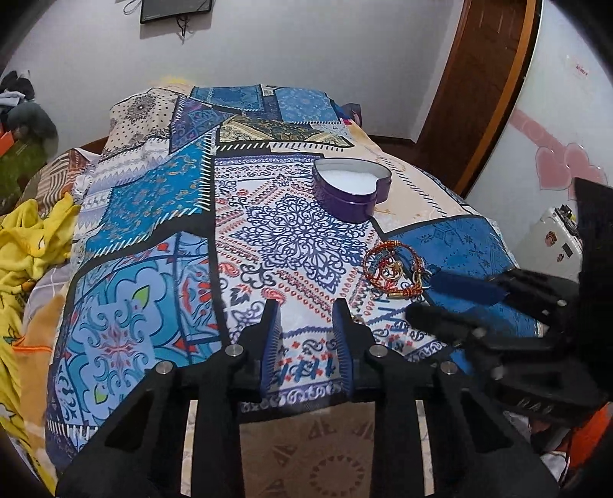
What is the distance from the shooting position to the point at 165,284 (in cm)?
14.3

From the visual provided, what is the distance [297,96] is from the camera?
2.283 feet

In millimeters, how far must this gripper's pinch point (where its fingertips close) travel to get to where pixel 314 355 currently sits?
31

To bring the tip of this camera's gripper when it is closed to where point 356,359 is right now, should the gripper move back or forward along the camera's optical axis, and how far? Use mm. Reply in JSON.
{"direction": "back", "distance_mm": 57}

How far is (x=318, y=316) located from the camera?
15.7 cm

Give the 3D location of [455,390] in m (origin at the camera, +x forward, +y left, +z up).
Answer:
(0.051, -0.045, -0.043)

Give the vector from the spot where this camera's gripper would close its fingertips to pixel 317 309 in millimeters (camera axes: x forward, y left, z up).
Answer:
(31, -8, -9)

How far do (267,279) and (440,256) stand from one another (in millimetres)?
178

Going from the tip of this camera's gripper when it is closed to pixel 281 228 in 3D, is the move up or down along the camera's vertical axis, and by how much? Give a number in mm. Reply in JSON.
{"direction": "up", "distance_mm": 54}

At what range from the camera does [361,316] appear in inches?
6.74

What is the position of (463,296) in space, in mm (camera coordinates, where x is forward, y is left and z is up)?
(136, -110, -34)

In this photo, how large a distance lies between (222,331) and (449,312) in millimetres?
135

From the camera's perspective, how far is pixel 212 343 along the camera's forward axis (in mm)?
135

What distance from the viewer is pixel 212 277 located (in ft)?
0.508

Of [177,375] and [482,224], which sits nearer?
[177,375]

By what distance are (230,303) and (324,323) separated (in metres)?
0.064

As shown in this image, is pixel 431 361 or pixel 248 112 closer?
pixel 431 361

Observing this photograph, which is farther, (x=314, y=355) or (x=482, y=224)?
(x=482, y=224)

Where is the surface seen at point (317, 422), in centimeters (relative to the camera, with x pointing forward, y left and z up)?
(10.2, -0.6, -9.5)

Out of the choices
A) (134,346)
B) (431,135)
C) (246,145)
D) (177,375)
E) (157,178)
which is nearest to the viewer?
(177,375)

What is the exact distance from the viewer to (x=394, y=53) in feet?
4.056

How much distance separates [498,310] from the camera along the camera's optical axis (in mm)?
168

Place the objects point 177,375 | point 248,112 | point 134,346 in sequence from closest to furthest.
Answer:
point 177,375 < point 134,346 < point 248,112

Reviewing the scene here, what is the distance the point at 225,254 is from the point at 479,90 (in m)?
2.085

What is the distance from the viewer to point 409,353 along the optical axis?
14.7cm

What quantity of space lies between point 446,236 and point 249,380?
254 mm

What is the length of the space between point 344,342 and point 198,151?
0.324m
